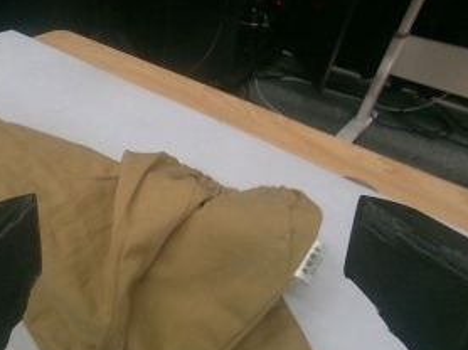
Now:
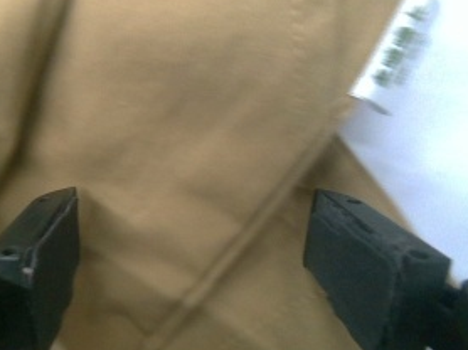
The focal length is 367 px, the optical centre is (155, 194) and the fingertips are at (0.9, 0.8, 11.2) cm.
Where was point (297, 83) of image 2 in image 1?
[273, 266]
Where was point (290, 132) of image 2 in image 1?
[269, 285]
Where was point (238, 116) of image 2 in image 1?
[248, 275]
